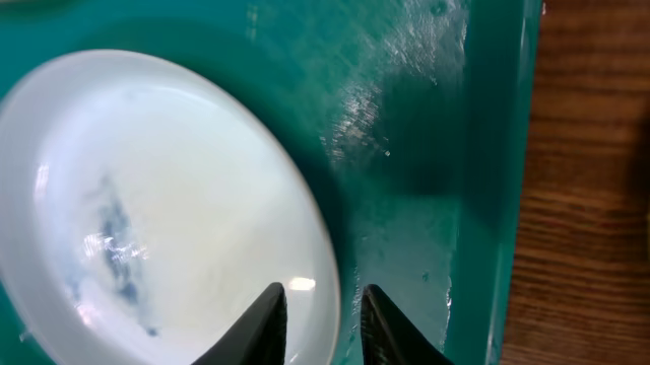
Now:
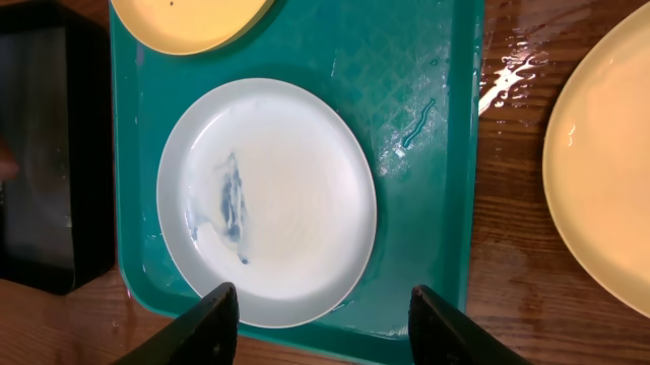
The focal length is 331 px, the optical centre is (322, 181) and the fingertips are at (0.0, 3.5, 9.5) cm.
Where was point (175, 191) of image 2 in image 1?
[28, 229]
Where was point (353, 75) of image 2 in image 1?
[289, 36]
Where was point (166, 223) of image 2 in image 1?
[19, 278]
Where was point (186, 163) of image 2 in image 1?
[36, 191]
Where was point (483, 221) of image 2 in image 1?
[519, 288]
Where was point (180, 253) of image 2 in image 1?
[51, 322]
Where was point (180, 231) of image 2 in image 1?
[48, 289]
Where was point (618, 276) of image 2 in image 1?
out of view
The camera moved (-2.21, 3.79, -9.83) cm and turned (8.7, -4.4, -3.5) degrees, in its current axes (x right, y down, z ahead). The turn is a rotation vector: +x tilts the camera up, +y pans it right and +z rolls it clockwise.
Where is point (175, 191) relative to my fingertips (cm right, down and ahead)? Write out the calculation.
Match in image 1: (28, 229)
Lens distortion: small
With the camera's turn undone = (28, 229) rotated by (-8.7, 4.4, 3.5) degrees = (59, 260)
Shift in x = 59 - 175 = -116 px
Pixels from centre = 59 - 322 = -263 px
Depth = (focal length * move right - pixels from centre * move ahead) / shift = (331 * (-2.21) - (-263) * (-9.83)) / (-116) = (-731.51 - 2585.29) / (-116) = -3316.8 / (-116) = 28.6 cm
Right of the camera = (x - centre x) * depth / focal length = (175 - 322) * 28.6 / 331 = -12.7 cm
Down from the camera = (y - centre y) * depth / focal length = (191 - 181) * 28.6 / 331 = 0.9 cm
Offset = (right, down, depth) - fingertips = (-12.7, 0.9, 28.6) - (0.0, 3.5, 9.5) = (-12.7, -2.6, 19.1) cm
If I closed now, would that point be between the fingertips? no
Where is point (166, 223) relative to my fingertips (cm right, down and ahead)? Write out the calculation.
Match in image 1: (19, 278)
Lens distortion: small
With the camera's turn undone = (19, 278) rotated by (-8.7, 4.4, 3.5) degrees = (42, 309)
Shift in x = 42 - 166 = -124 px
Pixels from centre = 42 - 322 = -280 px
Depth = (focal length * move right - pixels from centre * move ahead) / shift = (331 * (-2.21) - (-280) * (-9.83)) / (-124) = (-731.51 - 2752.4) / (-124) = -3483.91 / (-124) = 28.1 cm
Right of the camera = (x - centre x) * depth / focal length = (166 - 322) * 28.1 / 331 = -13.2 cm
Down from the camera = (y - centre y) * depth / focal length = (223 - 181) * 28.1 / 331 = 3.6 cm
Offset = (right, down, depth) - fingertips = (-13.2, 3.6, 28.1) - (0.0, 3.5, 9.5) = (-13.2, 0.1, 18.6) cm
If I closed now, would that point be between the fingertips? no
